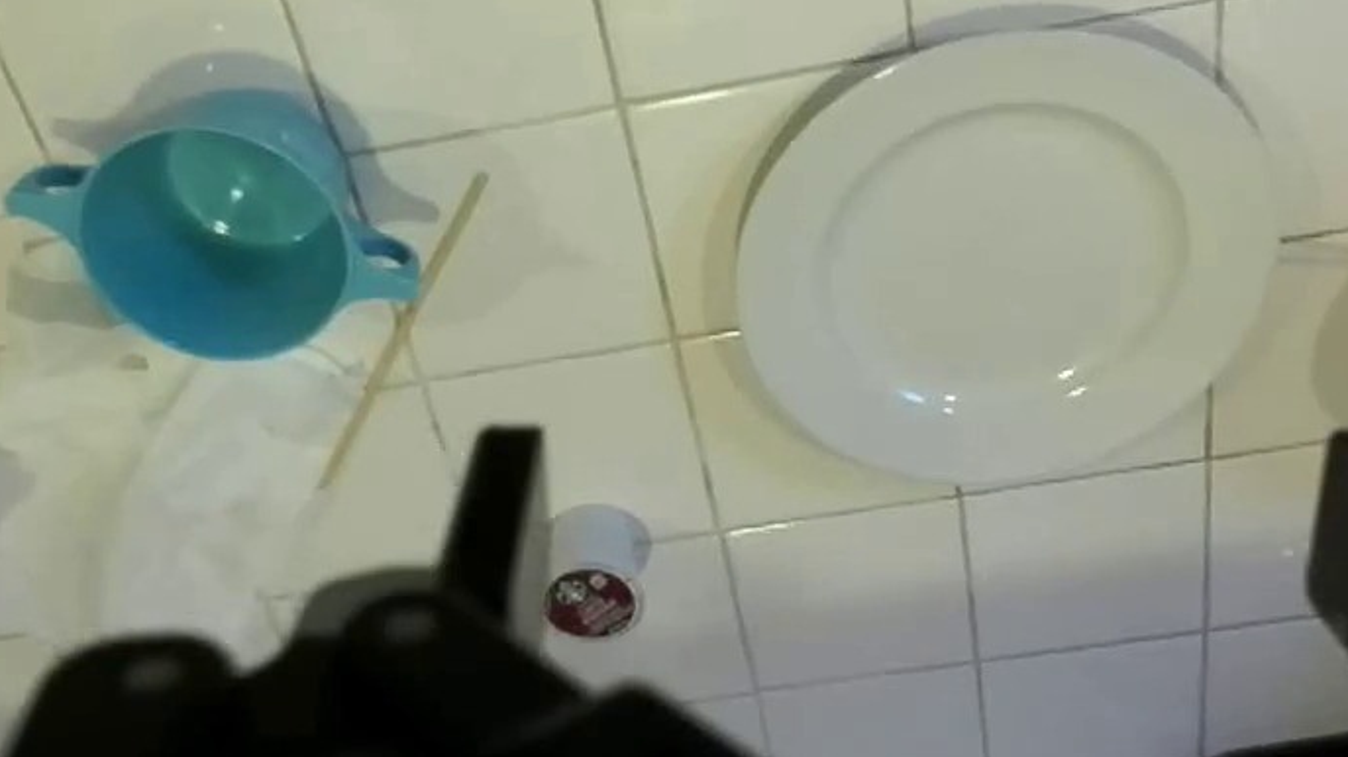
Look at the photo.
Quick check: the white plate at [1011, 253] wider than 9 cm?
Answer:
yes
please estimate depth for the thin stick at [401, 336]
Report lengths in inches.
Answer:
24.1 in
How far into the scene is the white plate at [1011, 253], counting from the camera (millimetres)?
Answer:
581 mm
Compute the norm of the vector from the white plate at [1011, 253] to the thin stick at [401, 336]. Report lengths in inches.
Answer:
10.1 in
